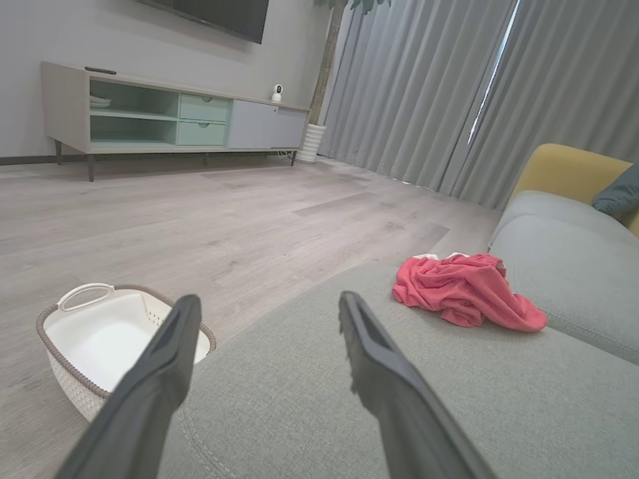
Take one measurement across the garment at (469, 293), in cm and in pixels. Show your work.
Physical size ≈ 8.9 cm
Endpoints: (467, 326), (473, 255)
Size in pixels = √((473 - 467)² + (326 - 255)²) = 71 px
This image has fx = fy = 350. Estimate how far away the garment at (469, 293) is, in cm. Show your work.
Depth = focal length × physical size / size in pixels = 350 × 8.9 / 71 = 43.9 cm
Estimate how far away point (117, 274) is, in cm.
107.1
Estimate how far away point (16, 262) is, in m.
1.027
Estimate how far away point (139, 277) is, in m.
1.080
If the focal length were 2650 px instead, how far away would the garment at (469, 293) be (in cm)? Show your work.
Depth = focal length × physical size / size in pixels = 2650 × 8.9 / 71 = 332.2 cm
